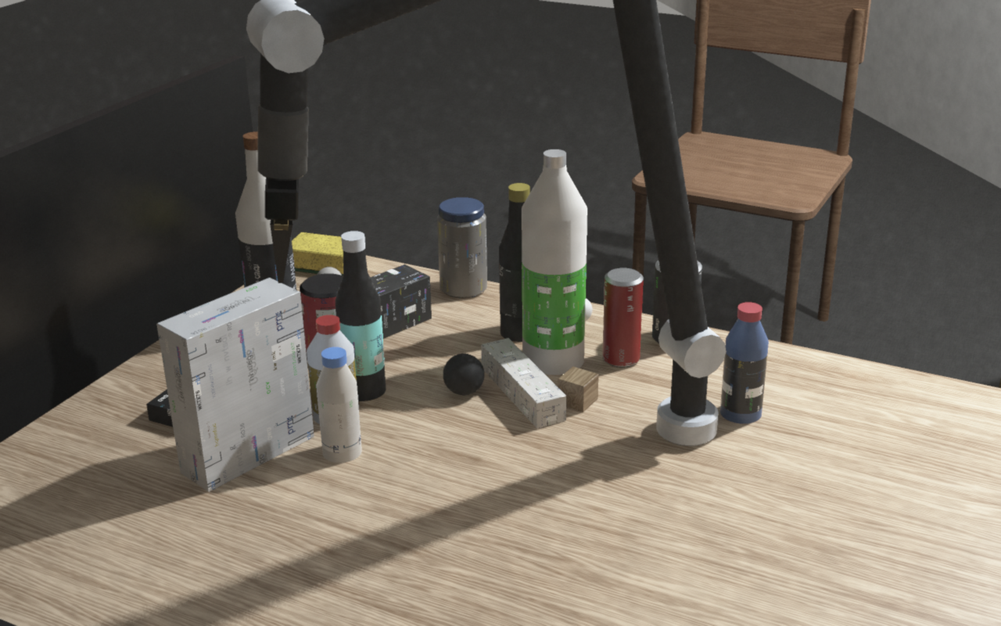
In the real world, how wide is the bottle @ (x=554, y=269)?
[A] 0.09 metres [B] 0.04 metres [C] 0.02 metres [D] 0.17 metres
-> A
How much jaw opening does the box @ (x=524, y=383) require?
[A] 0.03 metres [B] 0.05 metres
-> B
So how far away from us is the box @ (x=524, y=383) in this picture?
[A] 3.52 metres [B] 1.65 metres [C] 0.36 metres [D] 0.77 metres
-> B
how far is it the box @ (x=524, y=383) to the can @ (x=622, y=317)
[A] 0.10 metres [B] 0.18 metres
-> B
